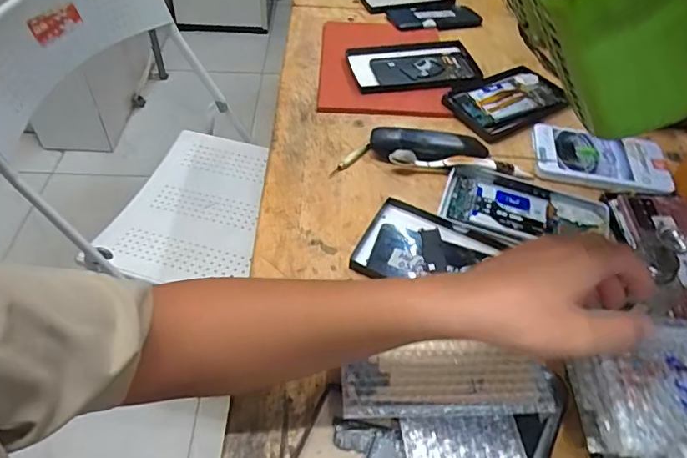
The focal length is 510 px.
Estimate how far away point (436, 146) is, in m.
0.626
